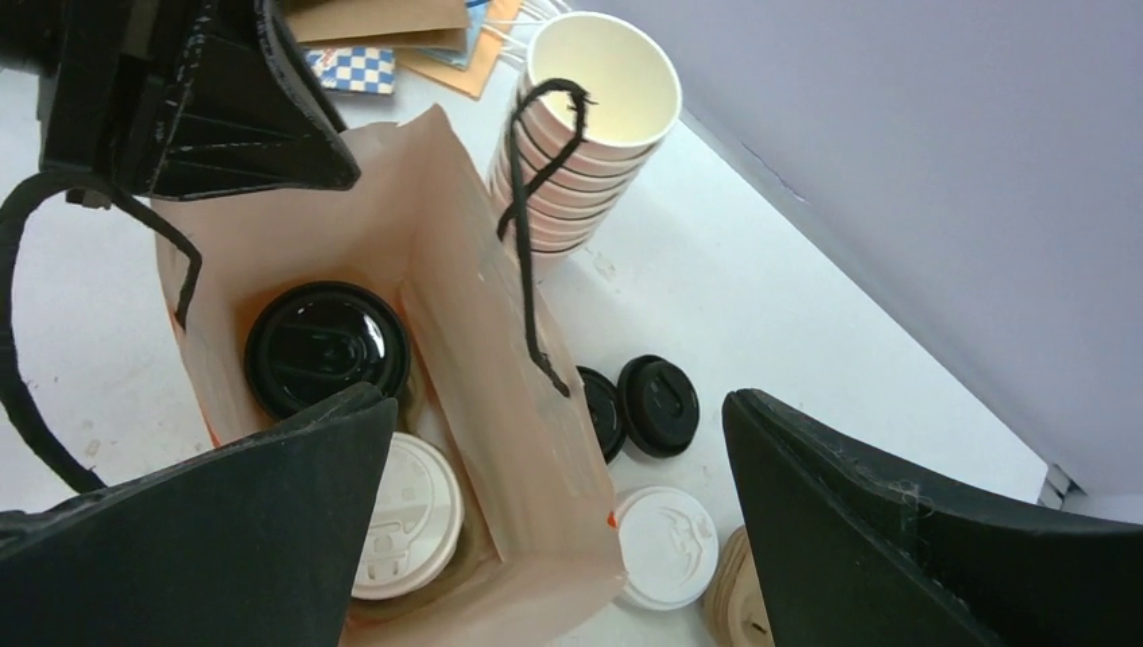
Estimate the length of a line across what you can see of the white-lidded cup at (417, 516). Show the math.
True size ≈ 7.9 cm
Endpoints: (396, 596), (435, 449)
Size in pixels = √((435 - 396)² + (596 - 449)²) = 152 px
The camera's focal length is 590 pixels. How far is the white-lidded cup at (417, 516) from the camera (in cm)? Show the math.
Distance = focal length · true size / size in pixels = 590 · 7.9 / 152 = 30.7 cm
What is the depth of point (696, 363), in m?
0.550
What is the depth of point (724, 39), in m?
0.576
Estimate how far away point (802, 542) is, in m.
0.100
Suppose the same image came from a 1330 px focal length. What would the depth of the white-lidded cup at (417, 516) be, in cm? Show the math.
Distance = focal length · true size / size in pixels = 1330 · 7.9 / 152 = 69.1 cm
